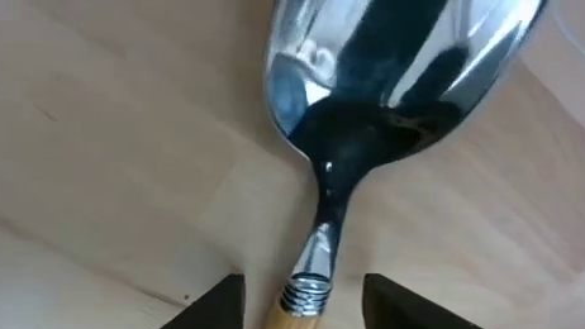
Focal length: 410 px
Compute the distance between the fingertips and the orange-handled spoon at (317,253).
19 millimetres
